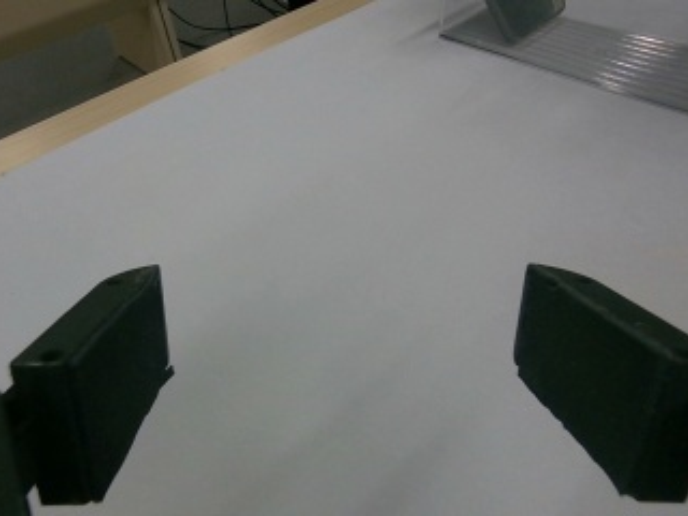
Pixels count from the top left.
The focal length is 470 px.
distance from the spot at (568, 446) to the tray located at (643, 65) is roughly 33 centimetres
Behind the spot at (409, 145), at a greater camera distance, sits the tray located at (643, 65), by 6 centimetres.
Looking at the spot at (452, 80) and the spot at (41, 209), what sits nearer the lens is the spot at (41, 209).
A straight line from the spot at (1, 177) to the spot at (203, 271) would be 20 centimetres long.
